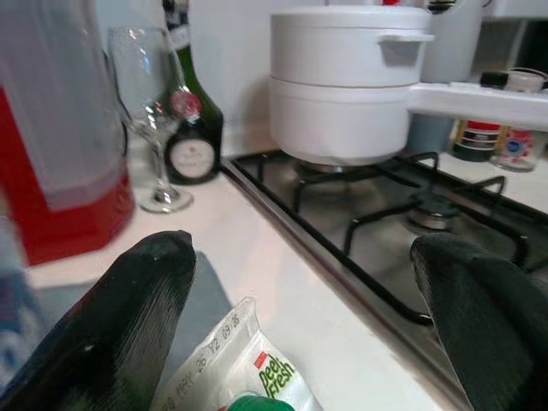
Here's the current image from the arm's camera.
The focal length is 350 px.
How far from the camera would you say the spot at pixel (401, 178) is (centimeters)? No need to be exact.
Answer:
45cm
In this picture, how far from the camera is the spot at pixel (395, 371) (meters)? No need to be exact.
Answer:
0.24m
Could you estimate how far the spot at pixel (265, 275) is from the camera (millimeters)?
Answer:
333mm
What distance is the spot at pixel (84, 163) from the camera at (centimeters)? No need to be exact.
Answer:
32cm
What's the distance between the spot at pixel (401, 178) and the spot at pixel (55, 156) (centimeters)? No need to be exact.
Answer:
38cm
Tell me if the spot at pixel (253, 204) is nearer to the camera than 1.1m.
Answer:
yes
